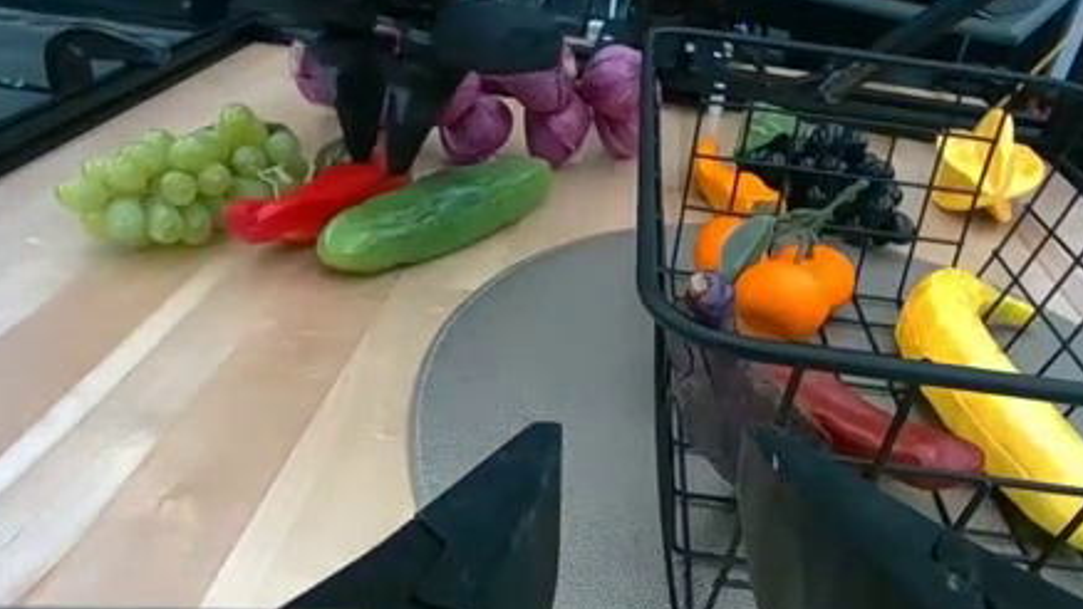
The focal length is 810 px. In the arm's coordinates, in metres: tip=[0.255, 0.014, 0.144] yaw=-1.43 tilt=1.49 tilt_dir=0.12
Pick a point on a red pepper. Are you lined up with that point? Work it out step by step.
Red pepper: pixel (286, 219)
Going straight down, the gripper lands: below the image
Gap right in the image ≈ -0.155 m
Gap up in the image ≈ 0.312 m
Image right, in the arm's axes = (cos(yaw), sin(yaw)) = (cos(-1.43), sin(-1.43)) = (0.140, -0.990)
Image up, in the arm's axes = (-sin(yaw), cos(yaw)) = (0.990, 0.140)
Move = gap right × image right + gap up × image up = -0.155 × (0.140, -0.990) + 0.312 × (0.990, 0.140) = (0.287, 0.197) m
Target = tip + move = (0.255, 0.014) + (0.287, 0.197) = (0.542, 0.211) m
Length of the move = √(0.287² + 0.197²) = 0.348 m
Lined up (within 0.02 m)? 0.348 ≥ 0.02, so no
